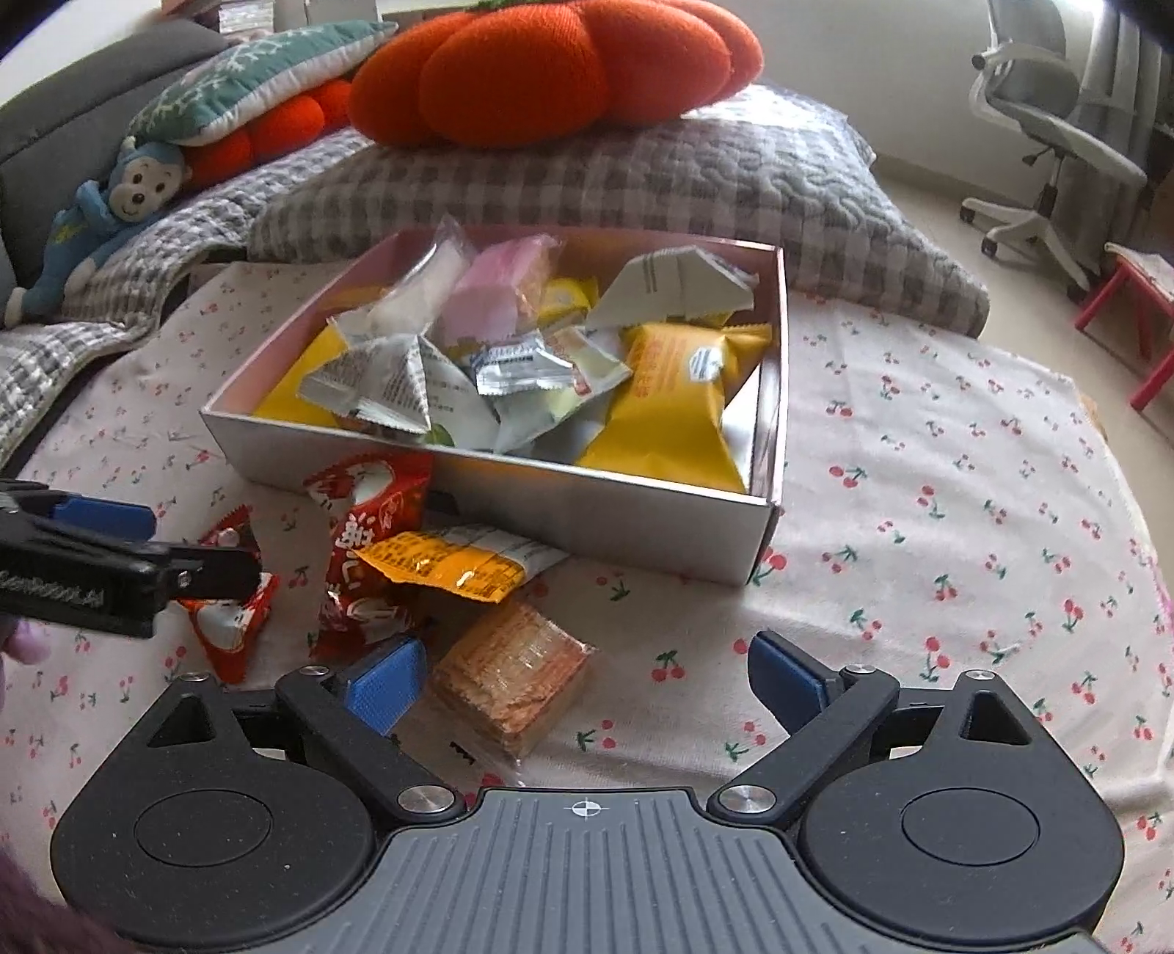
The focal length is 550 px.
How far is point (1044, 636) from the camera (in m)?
0.16
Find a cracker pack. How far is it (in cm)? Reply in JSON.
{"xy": [513, 674], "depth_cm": 15.4}
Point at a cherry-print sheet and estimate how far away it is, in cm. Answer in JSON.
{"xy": [917, 454], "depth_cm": 23.1}
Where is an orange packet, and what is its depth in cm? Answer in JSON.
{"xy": [447, 562], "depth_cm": 16.2}
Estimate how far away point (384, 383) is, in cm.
19.5
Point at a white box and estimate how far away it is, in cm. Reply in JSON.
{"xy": [587, 507], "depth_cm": 17.9}
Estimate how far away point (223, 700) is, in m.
0.07
